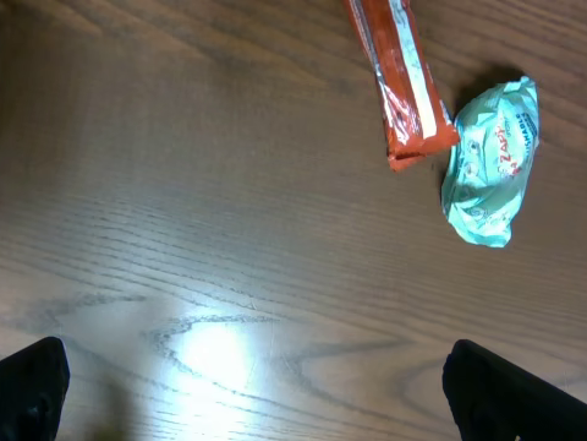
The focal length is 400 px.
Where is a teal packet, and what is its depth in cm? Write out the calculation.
Pixel: (491, 163)
Endpoints: (474, 242), (507, 84)
Size in the image = sqrt((507 - 474)^2 + (242 - 84)^2) = 161 px
Real size: about 11.5 cm
Depth = focal length * real size / size in the image = 400 * 11.5 / 161 = 28.6 cm
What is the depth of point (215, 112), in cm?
28.8
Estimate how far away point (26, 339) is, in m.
0.32
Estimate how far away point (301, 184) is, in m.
0.30
